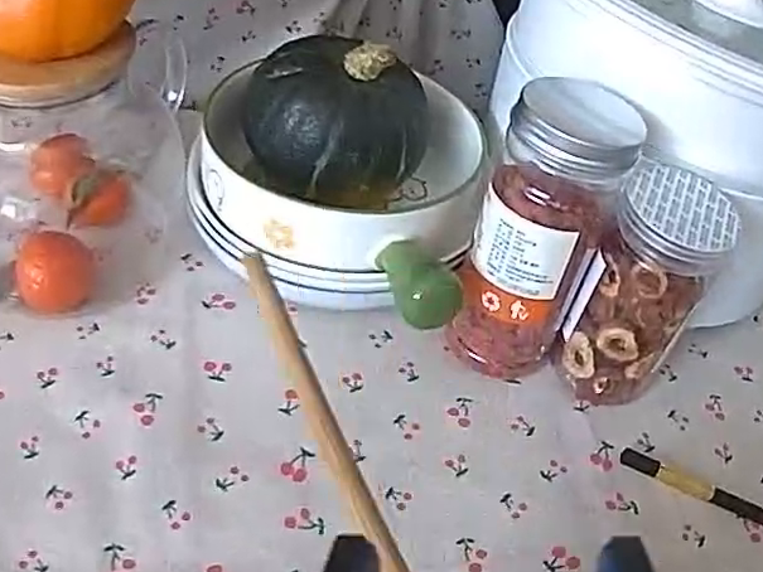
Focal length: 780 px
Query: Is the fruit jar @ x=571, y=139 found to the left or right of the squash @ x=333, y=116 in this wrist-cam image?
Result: Right.
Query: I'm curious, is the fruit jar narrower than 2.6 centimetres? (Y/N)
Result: N.
